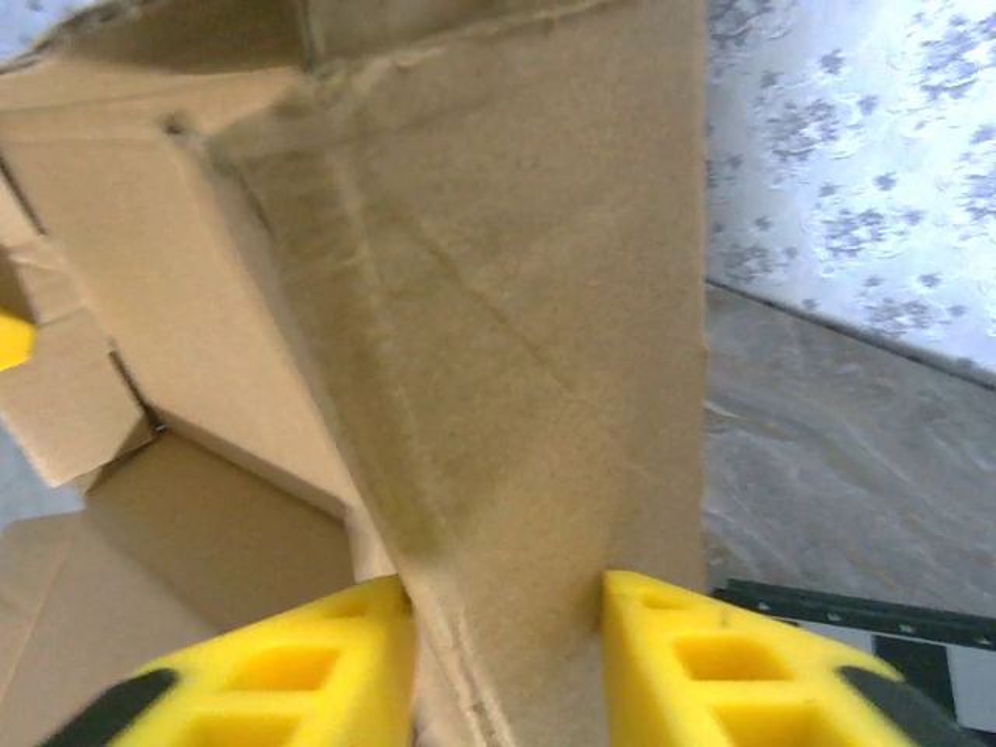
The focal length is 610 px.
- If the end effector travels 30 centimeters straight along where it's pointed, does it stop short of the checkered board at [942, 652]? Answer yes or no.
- no
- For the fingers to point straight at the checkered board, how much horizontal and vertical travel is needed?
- 24.9 centimeters right, 21.5 centimeters down
